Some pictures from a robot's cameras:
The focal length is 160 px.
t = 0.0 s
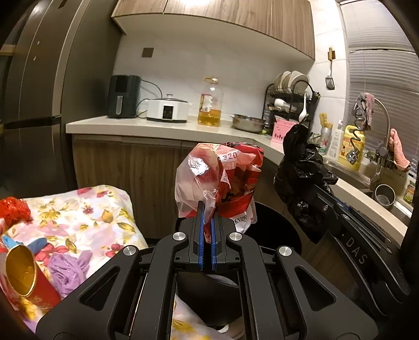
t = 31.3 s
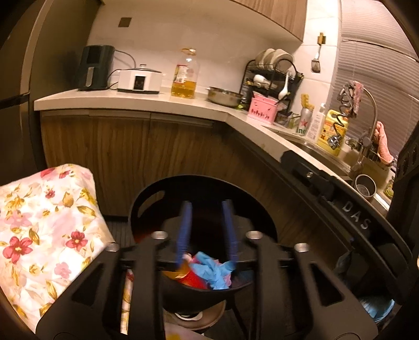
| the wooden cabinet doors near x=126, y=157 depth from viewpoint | 26.8 in. |
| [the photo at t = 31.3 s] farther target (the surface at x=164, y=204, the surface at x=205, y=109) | The surface at x=205, y=109. |
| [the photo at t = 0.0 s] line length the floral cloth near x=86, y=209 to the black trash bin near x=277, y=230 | 18.1 in. |
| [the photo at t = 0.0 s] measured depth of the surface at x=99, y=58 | 27.0 in. |
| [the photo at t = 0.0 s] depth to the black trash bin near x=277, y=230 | 11.6 in. |
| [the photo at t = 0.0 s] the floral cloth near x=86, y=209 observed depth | 12.3 in. |
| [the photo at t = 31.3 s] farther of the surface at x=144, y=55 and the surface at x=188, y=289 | The surface at x=144, y=55. |
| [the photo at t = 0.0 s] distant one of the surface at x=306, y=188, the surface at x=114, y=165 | The surface at x=114, y=165. |
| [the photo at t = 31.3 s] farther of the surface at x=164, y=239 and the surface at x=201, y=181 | The surface at x=201, y=181. |
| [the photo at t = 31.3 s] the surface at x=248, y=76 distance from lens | 45.6 in. |
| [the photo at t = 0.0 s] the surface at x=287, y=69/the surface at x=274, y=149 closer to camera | The surface at x=274, y=149. |
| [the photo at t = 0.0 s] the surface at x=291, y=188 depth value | 5.5 in. |
